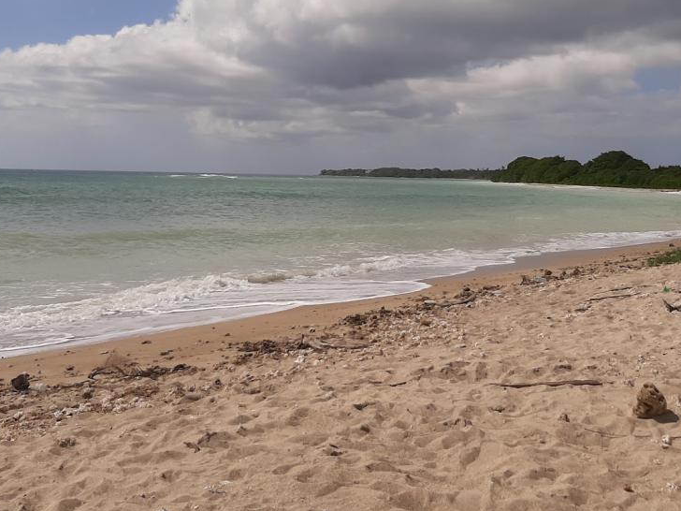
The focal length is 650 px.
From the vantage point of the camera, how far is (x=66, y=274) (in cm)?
1515

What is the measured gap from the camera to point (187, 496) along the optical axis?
4.35 meters

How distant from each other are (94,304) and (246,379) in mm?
6093

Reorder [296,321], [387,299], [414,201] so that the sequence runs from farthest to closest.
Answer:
[414,201] > [387,299] > [296,321]

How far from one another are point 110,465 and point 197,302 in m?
7.75

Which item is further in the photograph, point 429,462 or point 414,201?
point 414,201

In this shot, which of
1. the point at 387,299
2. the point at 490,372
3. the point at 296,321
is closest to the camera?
the point at 490,372

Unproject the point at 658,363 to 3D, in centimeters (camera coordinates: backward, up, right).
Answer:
(-647, -105, 311)

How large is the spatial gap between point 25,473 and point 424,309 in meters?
7.48

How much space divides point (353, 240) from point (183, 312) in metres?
12.3

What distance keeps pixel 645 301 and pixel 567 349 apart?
320cm

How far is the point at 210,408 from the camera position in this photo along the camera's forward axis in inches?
239

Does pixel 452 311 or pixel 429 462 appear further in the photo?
pixel 452 311

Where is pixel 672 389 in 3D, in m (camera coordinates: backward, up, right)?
(-5.70, -1.15, 2.85)

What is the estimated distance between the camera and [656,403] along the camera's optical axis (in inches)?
205

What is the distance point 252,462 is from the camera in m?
4.79

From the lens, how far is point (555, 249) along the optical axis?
71.6 ft

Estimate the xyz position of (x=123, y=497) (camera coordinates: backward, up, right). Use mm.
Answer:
(-4399, -1622, -1458)

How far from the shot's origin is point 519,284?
13476 millimetres

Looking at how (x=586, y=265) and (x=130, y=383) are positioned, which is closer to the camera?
(x=130, y=383)

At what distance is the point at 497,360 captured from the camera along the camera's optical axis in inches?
275

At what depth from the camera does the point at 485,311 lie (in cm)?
1063

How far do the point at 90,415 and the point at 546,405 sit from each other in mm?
4137
